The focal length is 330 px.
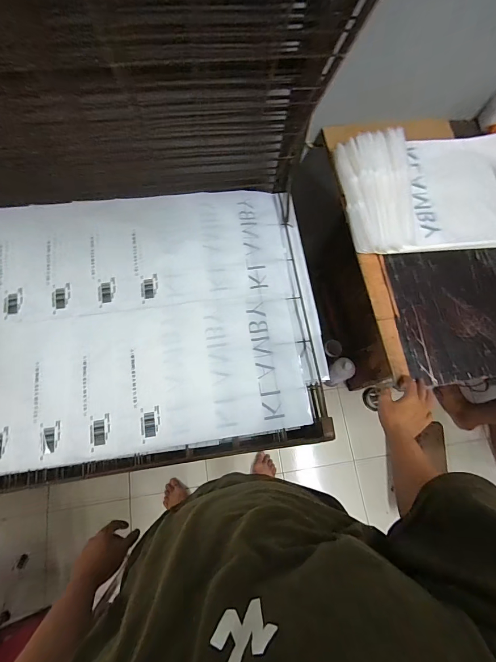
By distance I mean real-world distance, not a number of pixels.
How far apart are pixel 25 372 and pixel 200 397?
0.36 m

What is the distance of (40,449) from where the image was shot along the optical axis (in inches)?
25.27

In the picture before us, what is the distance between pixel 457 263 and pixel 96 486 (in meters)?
1.41

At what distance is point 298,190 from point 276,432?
106.1 centimetres

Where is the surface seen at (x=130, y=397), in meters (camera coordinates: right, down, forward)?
(-0.240, 0.136, 0.681)

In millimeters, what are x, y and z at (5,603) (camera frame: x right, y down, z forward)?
(-842, 944, 1156)

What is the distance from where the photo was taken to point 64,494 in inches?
49.62

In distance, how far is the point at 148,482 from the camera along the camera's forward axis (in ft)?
4.21

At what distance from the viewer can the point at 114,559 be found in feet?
1.80

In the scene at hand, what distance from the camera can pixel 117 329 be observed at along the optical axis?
720 mm

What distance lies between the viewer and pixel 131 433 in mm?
659

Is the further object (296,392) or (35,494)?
(35,494)

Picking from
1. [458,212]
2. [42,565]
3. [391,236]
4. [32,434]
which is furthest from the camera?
[42,565]

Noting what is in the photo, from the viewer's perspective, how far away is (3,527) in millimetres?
1202

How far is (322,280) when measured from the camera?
1.50m

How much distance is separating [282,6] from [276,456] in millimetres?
1327

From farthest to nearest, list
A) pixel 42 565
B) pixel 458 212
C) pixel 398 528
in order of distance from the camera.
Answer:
pixel 42 565, pixel 458 212, pixel 398 528

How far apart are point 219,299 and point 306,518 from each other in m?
0.49

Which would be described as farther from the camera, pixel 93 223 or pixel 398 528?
pixel 93 223

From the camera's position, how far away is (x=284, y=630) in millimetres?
202

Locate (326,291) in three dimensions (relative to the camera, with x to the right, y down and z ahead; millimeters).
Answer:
(350, -176, 1484)

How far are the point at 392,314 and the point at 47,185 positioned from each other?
102.6 cm

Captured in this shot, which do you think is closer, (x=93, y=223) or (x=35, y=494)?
(x=93, y=223)
